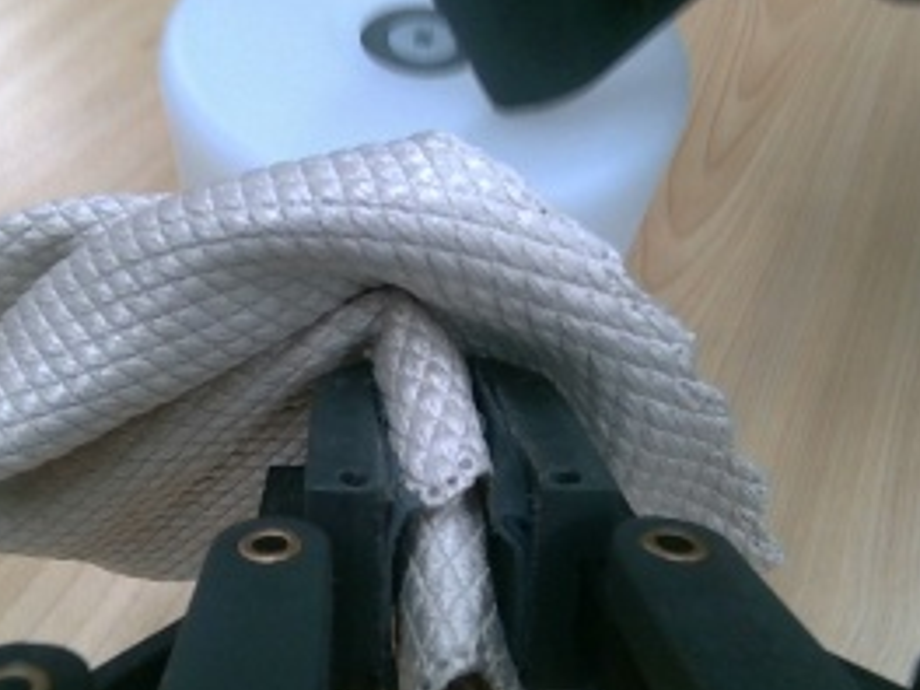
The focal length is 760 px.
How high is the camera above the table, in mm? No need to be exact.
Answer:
around 189 millimeters
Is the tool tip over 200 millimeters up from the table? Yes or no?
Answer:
no
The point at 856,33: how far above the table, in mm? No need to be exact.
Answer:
around 0 millimeters
